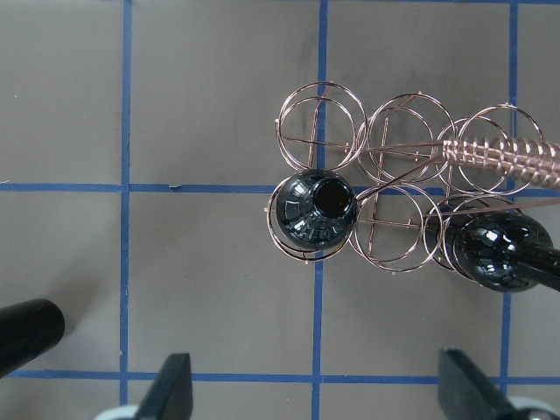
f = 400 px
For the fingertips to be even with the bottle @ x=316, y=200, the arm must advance 0.097 metres.
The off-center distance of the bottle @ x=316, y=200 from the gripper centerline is 0.009 metres to the right.
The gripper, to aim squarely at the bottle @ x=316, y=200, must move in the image up.
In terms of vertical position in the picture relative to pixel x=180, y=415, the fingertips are further up.
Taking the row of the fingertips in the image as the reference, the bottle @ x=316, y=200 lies above it.
